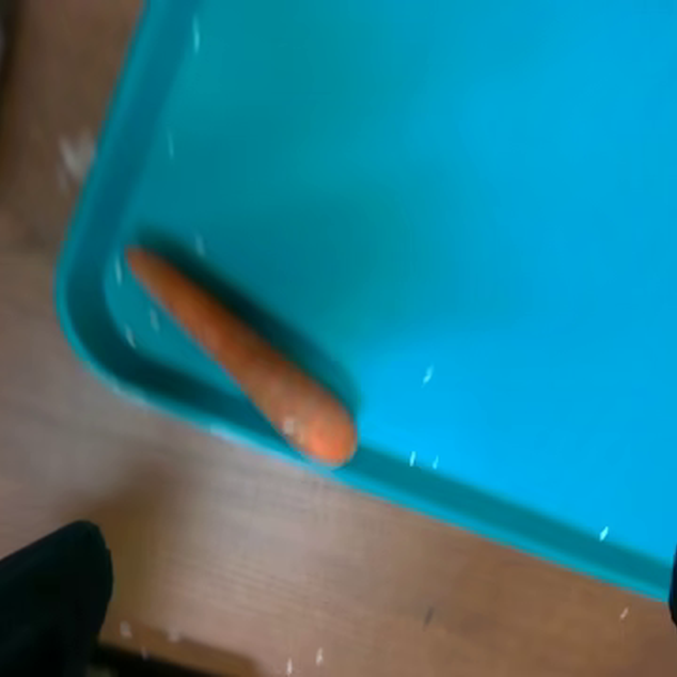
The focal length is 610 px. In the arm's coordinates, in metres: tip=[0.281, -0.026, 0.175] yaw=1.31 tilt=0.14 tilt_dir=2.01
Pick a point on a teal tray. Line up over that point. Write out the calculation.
Teal tray: at (598, 224)
Spot straight below the gripper: (347, 267)
Gap right in the image ≈ 0.110 m
Gap up in the image ≈ 0.017 m
Image right, in the arm's axes = (cos(yaw), sin(yaw)) = (cos(1.31), sin(1.31)) = (0.258, 0.966)
Image up, in the arm's axes = (-sin(yaw), cos(yaw)) = (-0.966, 0.258)
Move = gap right × image right + gap up × image up = 0.110 × (0.258, 0.966) + 0.017 × (-0.966, 0.258) = (0.012, 0.111) m
Goal = tip + move = (0.281, -0.026) + (0.012, 0.111) = (0.293, 0.085) m
Length of the move = √(0.012² + 0.111²) = 0.112 m
Lined up before the move (within 0.02 m)? 0.112 ≥ 0.02, so no
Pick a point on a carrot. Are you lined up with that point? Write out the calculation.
Carrot: at (298, 405)
Spot straight below the gripper: (347, 267)
Gap right in the image ≈ -0.023 m
Gap up in the image ≈ -0.054 m
Image right, in the arm's axes = (cos(yaw), sin(yaw)) = (cos(1.31), sin(1.31)) = (0.258, 0.966)
Image up, in the arm's axes = (-sin(yaw), cos(yaw)) = (-0.966, 0.258)
Move = gap right × image right + gap up × image up = -0.023 × (0.258, 0.966) + (-0.054) × (-0.966, 0.258) = (0.046, -0.036) m
Goal = tip + move = (0.281, -0.026) + (0.046, -0.036) = (0.327, -0.062) m
Length of the move = √(0.046² + (-0.036)²) = 0.058 m
Lined up (within 0.02 m)? 0.058 ≥ 0.02, so no
